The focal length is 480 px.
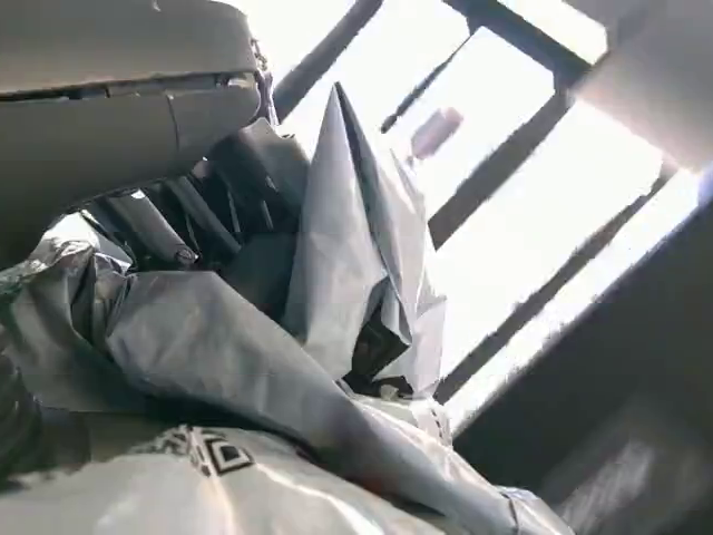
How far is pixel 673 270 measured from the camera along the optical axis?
25.5cm

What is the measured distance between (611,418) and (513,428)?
4.8cm

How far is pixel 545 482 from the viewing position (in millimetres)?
254

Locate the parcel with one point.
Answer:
(293, 323)

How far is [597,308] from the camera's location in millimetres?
260

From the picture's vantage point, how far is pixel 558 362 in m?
0.260

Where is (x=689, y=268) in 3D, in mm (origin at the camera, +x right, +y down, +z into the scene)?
(169, 0, 253)

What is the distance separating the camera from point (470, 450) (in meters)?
0.267

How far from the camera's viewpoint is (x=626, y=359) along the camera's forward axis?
251 mm

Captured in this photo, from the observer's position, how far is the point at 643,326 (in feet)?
0.828

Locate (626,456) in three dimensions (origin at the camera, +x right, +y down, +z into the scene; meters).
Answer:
(0.134, 0.094, 0.245)

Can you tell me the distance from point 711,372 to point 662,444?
0.042 meters

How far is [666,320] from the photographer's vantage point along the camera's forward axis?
0.822 ft
